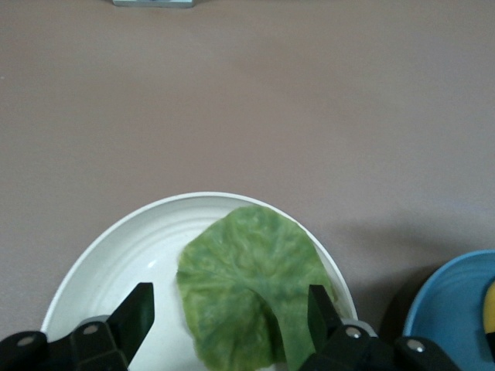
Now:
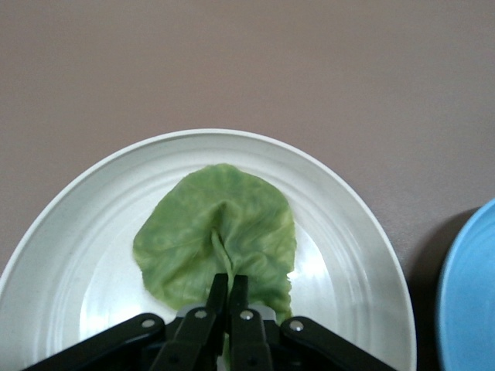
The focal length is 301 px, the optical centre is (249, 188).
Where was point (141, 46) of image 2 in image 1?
[180, 98]
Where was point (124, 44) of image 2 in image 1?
[165, 94]
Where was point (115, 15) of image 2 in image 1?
[158, 65]
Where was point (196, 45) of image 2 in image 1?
[227, 101]
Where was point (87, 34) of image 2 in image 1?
[133, 81]
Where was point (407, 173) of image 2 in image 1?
[388, 230]
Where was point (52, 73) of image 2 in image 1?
[104, 115]
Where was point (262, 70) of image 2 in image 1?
[281, 130]
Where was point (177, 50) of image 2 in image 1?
[211, 104]
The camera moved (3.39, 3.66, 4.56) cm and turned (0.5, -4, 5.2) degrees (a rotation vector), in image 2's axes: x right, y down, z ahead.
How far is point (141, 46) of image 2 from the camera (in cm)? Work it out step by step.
In image 1: (180, 98)
Lens distortion: small
Without the rotation = (180, 98) rotated by (-0.5, 4, -5.2) degrees = (194, 108)
Shift in y = 108 − 46 = 62 px
Pixels from centre = 108 − 188 = -80 px
Depth = (focal length × move down − pixels from centre × move ahead) ÷ shift = (301 × 3.66 − (-80) × 4.56) ÷ 62 = (1101.66 − (-364.8)) ÷ 62 = 1466.46 ÷ 62 = 23.7 cm
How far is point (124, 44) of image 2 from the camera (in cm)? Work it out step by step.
In image 1: (165, 94)
Lens distortion: small
Without the rotation = (165, 94) rotated by (-0.5, 4, -5.2) degrees = (180, 105)
Shift in y = 105 − 44 = 61 px
Pixels from centre = 105 − 188 = -83 px
Depth = (focal length × move down − pixels from centre × move ahead) ÷ shift = (301 × 3.66 − (-83) × 4.56) ÷ 61 = (1101.66 − (-378.48)) ÷ 61 = 1480.14 ÷ 61 = 24.3 cm
